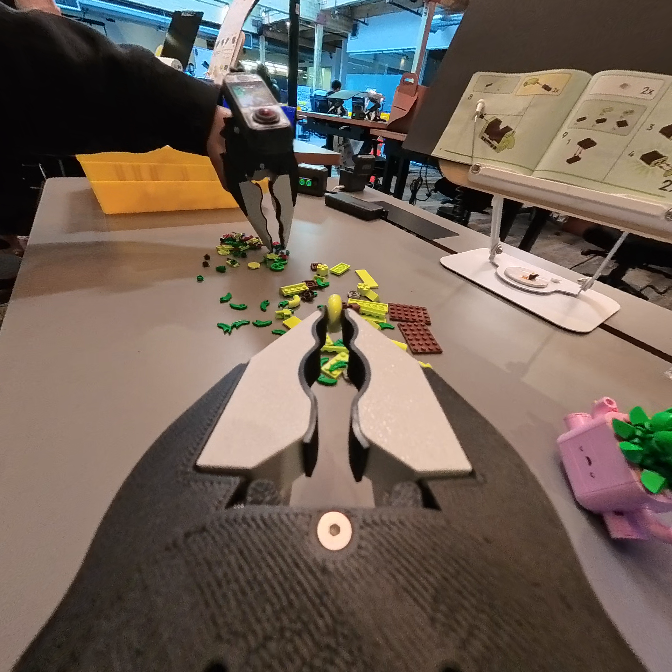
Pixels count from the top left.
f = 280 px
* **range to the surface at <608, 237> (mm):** 1574
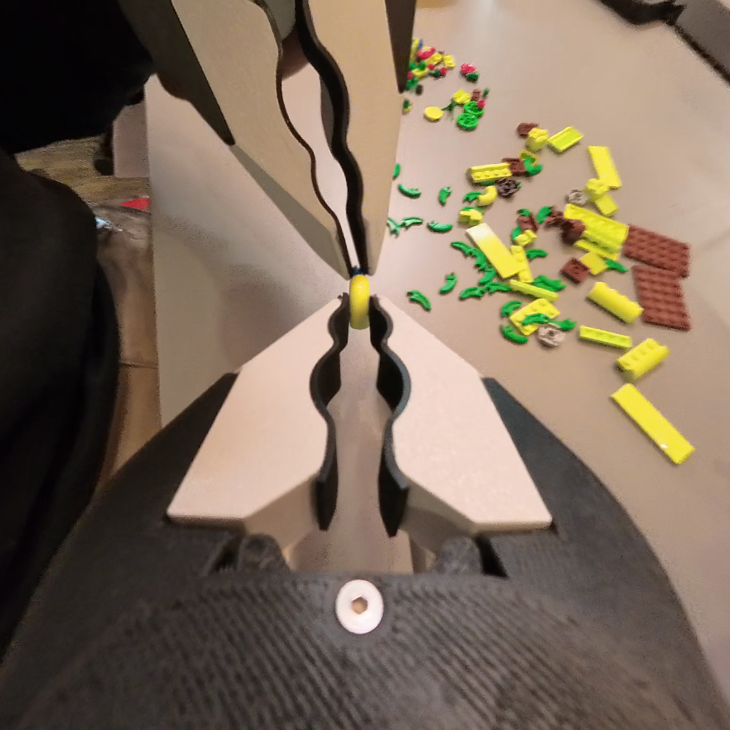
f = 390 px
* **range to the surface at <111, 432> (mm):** 233
